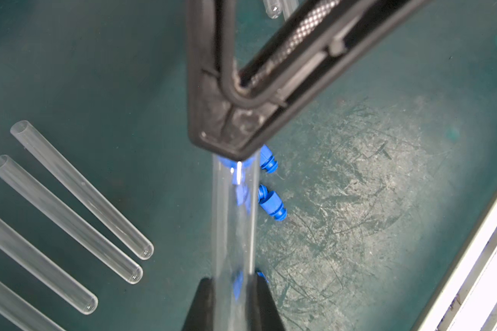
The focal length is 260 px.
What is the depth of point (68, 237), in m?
0.210
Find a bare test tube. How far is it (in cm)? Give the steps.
Location: (25, 132)
Edge pixels: (15, 123), (150, 256)
Size in pixels = sqrt((150 - 15)^2 + (256 - 123)^2) = 190 px
Real size ≈ 15.5 cm
Depth = focal length * real size / size in pixels = 260 * 15.5 / 190 = 21.2 cm
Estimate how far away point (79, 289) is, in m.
0.208
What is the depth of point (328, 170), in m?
0.213
